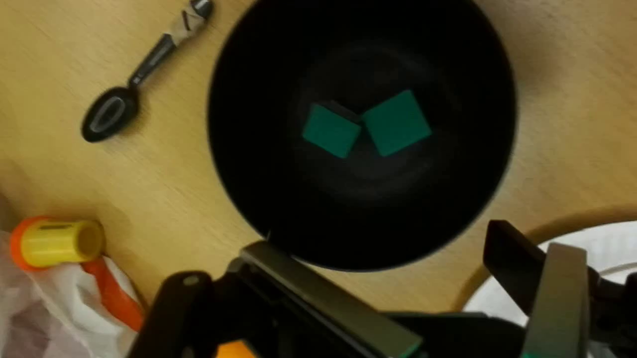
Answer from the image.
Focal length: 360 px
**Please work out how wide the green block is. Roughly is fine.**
23 millimeters

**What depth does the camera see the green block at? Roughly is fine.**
232 millimeters

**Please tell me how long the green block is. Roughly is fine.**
33 millimeters

